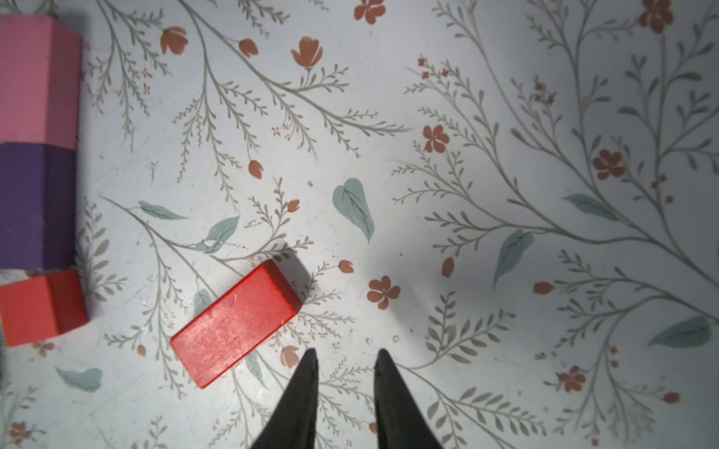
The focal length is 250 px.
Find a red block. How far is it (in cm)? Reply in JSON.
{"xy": [260, 303], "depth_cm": 12.3}
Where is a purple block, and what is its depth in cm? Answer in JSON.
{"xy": [53, 186], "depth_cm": 12.9}
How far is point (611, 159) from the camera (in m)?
0.131
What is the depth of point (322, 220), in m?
0.136
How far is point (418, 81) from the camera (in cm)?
13.4
